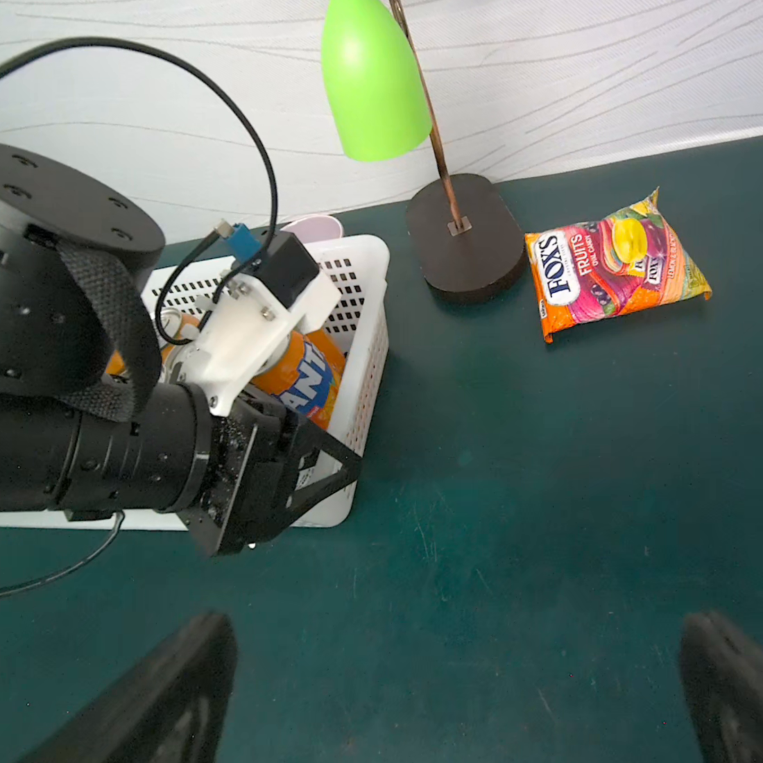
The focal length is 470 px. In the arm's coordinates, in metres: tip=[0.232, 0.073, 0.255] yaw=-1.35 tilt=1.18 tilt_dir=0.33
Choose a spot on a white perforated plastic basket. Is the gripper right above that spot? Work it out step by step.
White perforated plastic basket: pixel (352, 258)
Spot straight below the gripper: (554, 744)
Gap right in the picture ≈ -0.132 m
Gap up in the picture ≈ 0.345 m
Picture right, in the arm's axes = (cos(yaw), sin(yaw)) = (cos(-1.35), sin(-1.35)) = (0.219, -0.976)
Picture up, in the arm's axes = (-sin(yaw), cos(yaw)) = (0.976, 0.219)
Move = gap right × picture right + gap up × picture up = -0.132 × (0.219, -0.976) + 0.345 × (0.976, 0.219) = (0.308, 0.204) m
Goal = tip + move = (0.232, 0.073) + (0.308, 0.204) = (0.540, 0.277) m
Length of the move = √(0.308² + 0.204²) = 0.369 m
Lined up (within 0.02 m)? 0.369 ≥ 0.02, so no
